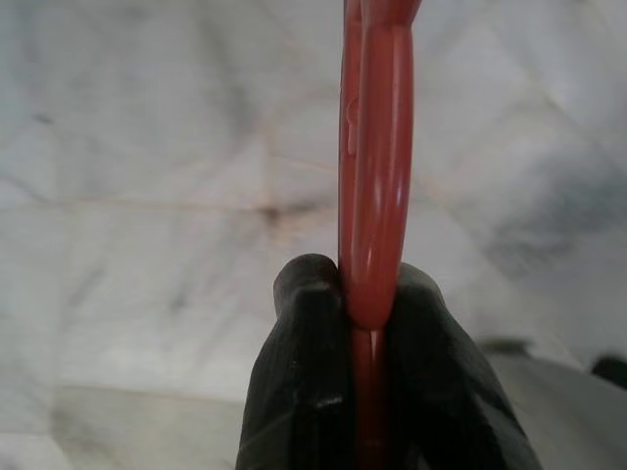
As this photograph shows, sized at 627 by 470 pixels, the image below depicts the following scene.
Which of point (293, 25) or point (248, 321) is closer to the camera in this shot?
point (248, 321)

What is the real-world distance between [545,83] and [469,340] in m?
0.810

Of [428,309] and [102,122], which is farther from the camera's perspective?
[102,122]

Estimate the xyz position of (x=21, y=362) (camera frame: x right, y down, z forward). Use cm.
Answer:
(-57.4, 24.5, 75.5)

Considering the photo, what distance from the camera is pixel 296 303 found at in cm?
7.0

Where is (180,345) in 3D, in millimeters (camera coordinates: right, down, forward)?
(-246, 194, 697)

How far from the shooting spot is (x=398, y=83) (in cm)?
6.2

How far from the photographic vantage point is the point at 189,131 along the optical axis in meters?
0.781

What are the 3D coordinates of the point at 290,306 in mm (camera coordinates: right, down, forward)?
(-5, 13, 70)

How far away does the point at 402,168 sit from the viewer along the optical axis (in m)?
0.063

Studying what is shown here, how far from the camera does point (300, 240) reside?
69.7 centimetres

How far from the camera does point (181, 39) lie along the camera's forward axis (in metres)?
0.803

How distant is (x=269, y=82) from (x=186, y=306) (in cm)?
45.0

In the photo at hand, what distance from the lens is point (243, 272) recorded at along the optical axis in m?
0.699

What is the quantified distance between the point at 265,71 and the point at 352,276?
78.7cm

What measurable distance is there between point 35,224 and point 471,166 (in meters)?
0.846

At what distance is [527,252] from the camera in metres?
0.685

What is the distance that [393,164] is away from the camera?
0.206 feet

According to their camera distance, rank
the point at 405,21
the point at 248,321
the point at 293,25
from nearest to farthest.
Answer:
the point at 405,21 → the point at 248,321 → the point at 293,25

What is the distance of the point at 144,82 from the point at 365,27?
0.867m

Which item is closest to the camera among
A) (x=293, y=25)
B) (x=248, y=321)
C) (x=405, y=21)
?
(x=405, y=21)

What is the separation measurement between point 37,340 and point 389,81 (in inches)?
36.09

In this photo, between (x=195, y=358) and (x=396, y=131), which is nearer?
(x=396, y=131)
